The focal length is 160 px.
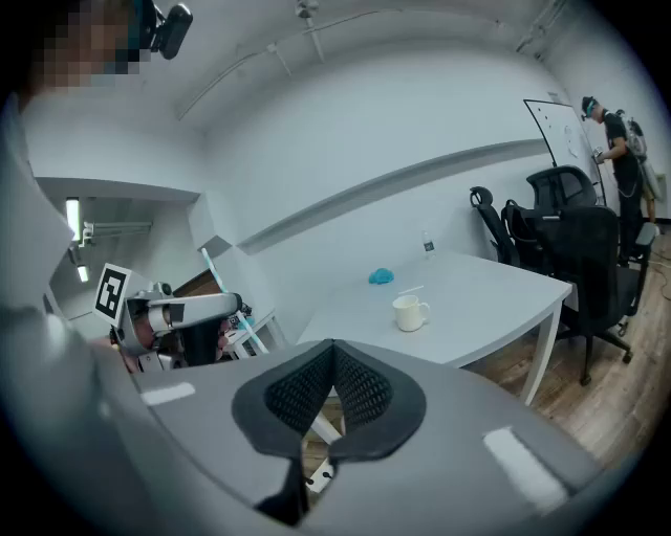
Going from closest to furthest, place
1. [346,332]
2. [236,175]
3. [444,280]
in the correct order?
1. [346,332]
2. [444,280]
3. [236,175]

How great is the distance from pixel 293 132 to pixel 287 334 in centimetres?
210.4

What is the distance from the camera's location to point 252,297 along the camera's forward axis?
4.977 ft

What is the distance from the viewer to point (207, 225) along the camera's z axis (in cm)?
132.2

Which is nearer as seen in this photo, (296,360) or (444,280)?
(296,360)

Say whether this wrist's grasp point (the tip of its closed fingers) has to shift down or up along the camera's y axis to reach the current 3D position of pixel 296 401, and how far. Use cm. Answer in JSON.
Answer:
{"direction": "down", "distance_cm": 1.9}

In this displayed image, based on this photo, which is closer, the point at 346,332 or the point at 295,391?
the point at 295,391

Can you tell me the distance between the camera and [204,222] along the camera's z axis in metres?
1.32

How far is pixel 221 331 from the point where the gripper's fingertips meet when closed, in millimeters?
161

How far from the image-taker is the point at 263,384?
5.5 cm

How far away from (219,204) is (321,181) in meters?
1.14

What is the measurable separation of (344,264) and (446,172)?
1.28 metres

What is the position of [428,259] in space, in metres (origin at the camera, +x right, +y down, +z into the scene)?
(0.686, -0.043, 1.089)

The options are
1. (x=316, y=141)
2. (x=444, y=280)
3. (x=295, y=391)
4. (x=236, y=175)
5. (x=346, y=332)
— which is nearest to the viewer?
(x=295, y=391)

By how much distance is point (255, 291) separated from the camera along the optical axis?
1.56m

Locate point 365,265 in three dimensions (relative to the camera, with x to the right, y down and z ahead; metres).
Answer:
(0.262, 0.004, 1.416)

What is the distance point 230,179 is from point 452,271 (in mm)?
2082

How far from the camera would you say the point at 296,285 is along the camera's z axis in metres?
1.57

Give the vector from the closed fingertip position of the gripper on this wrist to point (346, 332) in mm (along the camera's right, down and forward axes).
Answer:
(47, 215, 494)

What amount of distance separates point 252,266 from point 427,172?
1981 millimetres

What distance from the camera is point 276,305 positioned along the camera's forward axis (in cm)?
165.8

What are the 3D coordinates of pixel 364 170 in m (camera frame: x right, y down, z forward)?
(0.226, -0.767, 1.161)

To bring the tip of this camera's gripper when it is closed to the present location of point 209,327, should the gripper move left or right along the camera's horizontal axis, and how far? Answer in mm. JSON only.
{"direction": "left", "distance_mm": 153}

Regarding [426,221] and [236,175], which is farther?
[236,175]

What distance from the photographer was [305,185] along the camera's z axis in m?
1.27

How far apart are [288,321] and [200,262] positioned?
4.546ft

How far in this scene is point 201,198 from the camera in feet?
4.25
